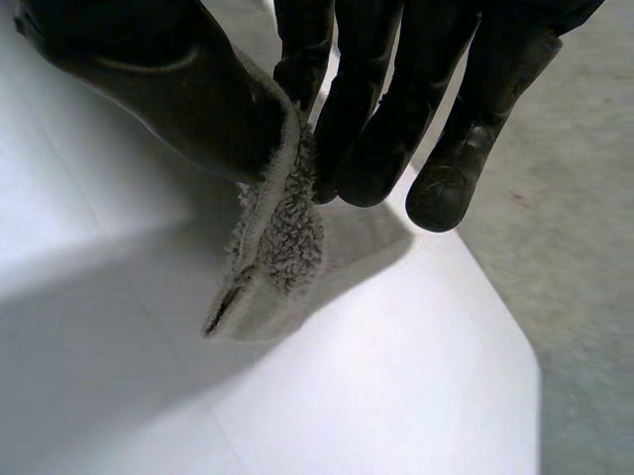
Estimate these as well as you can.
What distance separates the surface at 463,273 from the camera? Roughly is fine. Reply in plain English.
Close to 56 centimetres.
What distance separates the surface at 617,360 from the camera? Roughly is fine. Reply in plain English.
Close to 57 centimetres.
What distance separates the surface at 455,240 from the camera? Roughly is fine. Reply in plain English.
Close to 60 centimetres.
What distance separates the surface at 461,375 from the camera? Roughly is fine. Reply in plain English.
Close to 42 centimetres.
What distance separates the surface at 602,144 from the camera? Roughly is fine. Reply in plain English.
Close to 52 centimetres.
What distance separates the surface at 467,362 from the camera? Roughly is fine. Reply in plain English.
Close to 44 centimetres.
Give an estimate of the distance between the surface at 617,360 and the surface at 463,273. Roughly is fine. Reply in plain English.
Somewhere around 27 centimetres.
